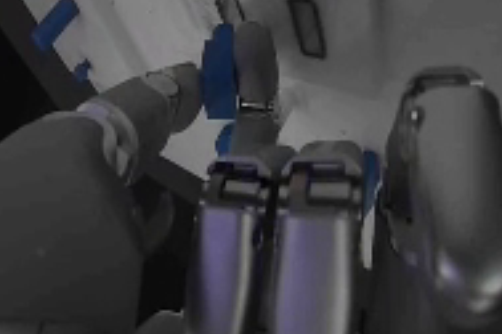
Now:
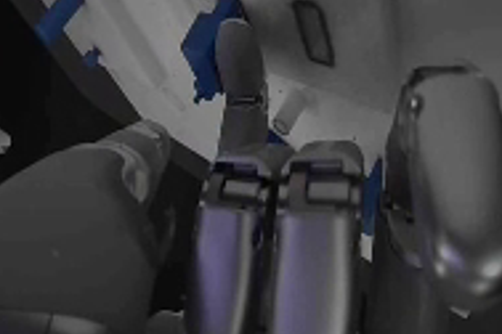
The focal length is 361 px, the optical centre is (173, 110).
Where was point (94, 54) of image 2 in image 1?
[84, 68]
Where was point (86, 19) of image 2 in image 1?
[79, 31]
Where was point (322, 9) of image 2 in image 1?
[316, 4]
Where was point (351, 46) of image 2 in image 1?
[342, 37]
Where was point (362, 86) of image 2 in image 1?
[351, 75]
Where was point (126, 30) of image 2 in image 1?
[119, 40]
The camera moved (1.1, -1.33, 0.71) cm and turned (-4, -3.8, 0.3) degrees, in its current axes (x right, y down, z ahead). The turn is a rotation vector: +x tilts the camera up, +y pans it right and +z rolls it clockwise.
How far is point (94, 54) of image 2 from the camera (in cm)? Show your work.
In image 1: (84, 68)
Lens distortion: too large to triangulate
Depth ≈ 31.3 cm
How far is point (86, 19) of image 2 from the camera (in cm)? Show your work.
In image 1: (79, 31)
Lens distortion: too large to triangulate
Depth ≈ 27.9 cm
